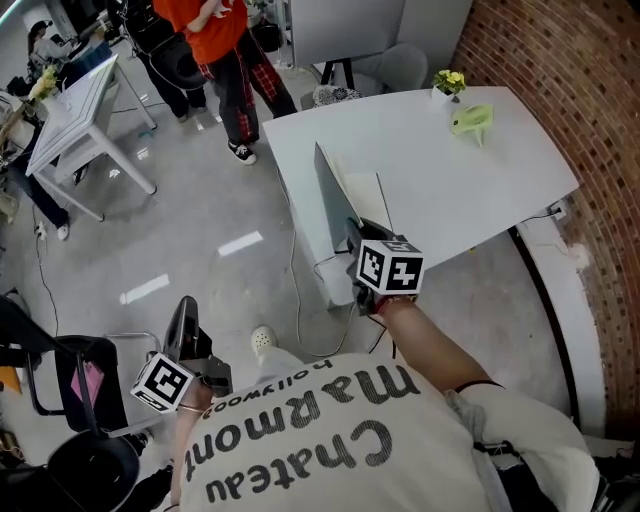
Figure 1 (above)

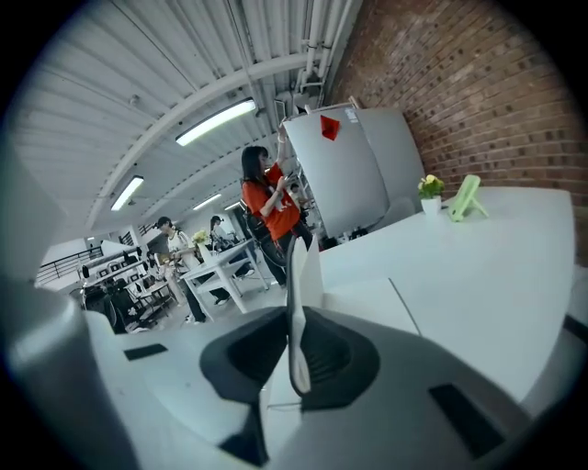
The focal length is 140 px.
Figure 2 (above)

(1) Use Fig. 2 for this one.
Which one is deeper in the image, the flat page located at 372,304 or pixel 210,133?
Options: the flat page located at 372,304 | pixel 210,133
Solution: pixel 210,133
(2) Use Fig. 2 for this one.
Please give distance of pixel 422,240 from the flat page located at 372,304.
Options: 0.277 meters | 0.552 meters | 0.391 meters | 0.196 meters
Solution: 0.277 meters
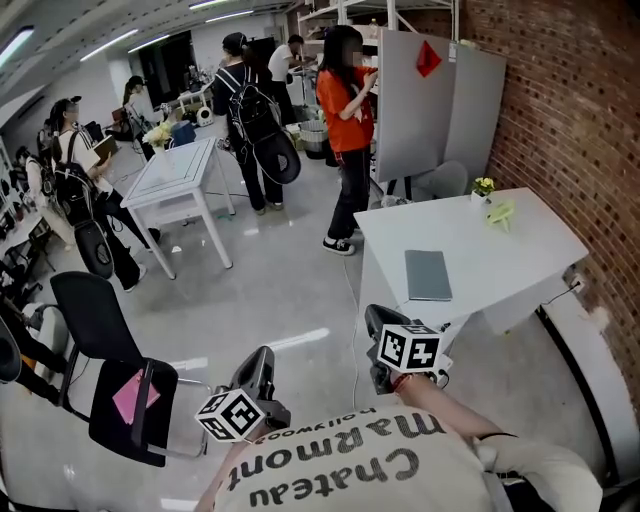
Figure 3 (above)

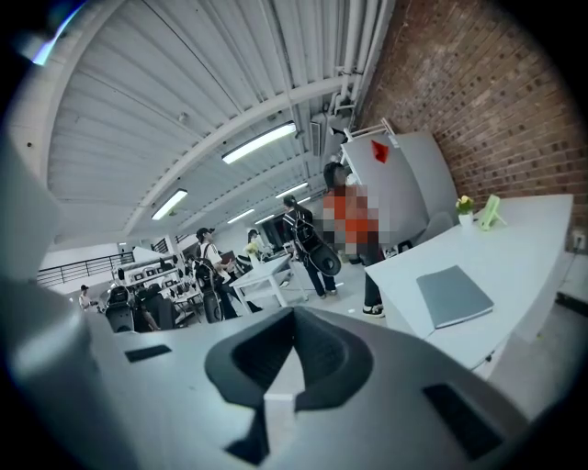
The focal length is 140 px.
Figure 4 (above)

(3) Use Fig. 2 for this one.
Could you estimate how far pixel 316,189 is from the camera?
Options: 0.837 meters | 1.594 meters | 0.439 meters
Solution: 0.837 meters
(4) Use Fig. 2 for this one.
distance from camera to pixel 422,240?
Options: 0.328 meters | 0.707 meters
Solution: 0.328 meters
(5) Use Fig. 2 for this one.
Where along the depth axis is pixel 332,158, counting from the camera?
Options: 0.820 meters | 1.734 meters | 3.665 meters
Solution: 0.820 meters
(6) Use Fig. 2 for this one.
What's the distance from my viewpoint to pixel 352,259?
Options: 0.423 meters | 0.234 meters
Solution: 0.423 meters
